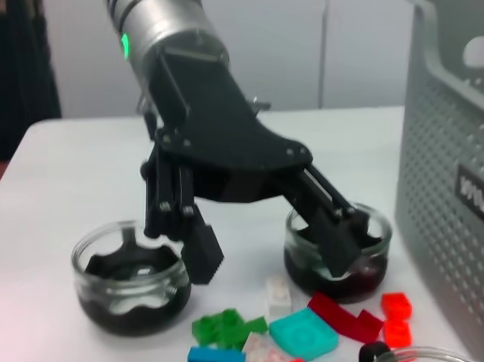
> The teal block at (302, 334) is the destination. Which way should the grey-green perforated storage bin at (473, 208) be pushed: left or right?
Left.
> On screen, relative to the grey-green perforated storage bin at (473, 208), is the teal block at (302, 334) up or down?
Down.
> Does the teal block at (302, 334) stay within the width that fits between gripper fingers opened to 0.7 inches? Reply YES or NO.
NO.
